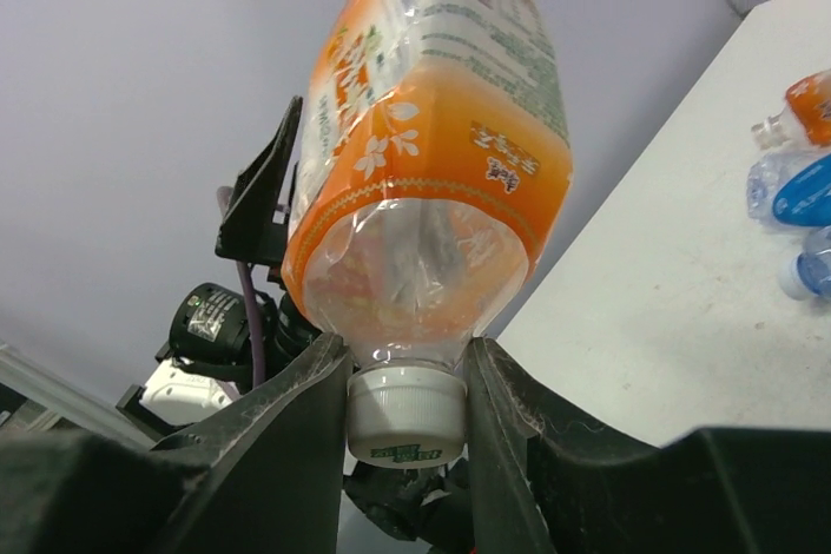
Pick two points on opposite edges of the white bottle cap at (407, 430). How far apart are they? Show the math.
Real size ≈ 2.6 cm
Edge pixels: (407, 365), (407, 468)
Size in the image = 468 − 365 = 103 px
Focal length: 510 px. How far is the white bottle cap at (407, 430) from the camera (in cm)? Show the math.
Depth = focal length × real size ÷ size in the image = 510 × 2.6 ÷ 103 = 12.9 cm
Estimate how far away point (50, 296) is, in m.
0.68
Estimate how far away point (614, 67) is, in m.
0.76
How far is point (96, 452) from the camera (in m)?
0.03
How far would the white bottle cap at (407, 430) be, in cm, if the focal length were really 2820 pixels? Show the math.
Depth = focal length × real size ÷ size in the image = 2820 × 2.6 ÷ 103 = 71.2 cm
